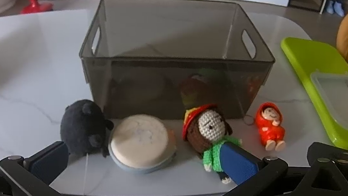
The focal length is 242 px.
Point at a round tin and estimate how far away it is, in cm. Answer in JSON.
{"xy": [139, 144], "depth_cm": 36.3}
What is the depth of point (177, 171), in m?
0.37
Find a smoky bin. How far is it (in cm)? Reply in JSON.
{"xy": [174, 62], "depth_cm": 34.7}
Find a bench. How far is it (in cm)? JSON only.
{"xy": [13, 94], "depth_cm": 49.8}
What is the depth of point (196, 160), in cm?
38.6
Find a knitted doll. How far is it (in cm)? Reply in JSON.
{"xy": [209, 133], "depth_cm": 34.9}
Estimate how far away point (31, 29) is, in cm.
70.9
